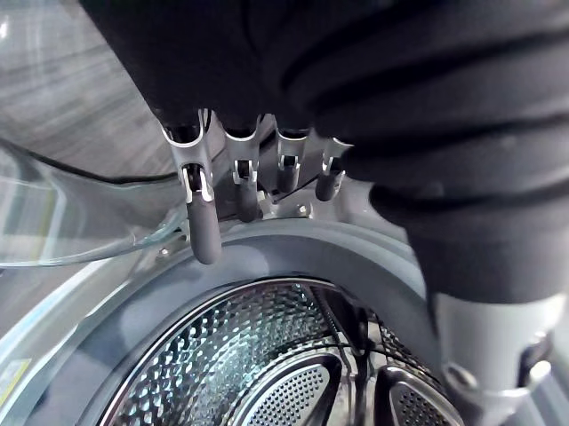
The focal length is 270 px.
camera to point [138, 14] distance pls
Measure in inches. approximately 2.4 in
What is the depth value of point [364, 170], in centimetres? approximately 6.6 cm
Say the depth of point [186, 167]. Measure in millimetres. approximately 123 mm
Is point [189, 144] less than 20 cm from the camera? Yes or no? yes
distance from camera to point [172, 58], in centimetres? approximately 7.3 cm
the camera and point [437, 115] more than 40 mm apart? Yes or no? yes
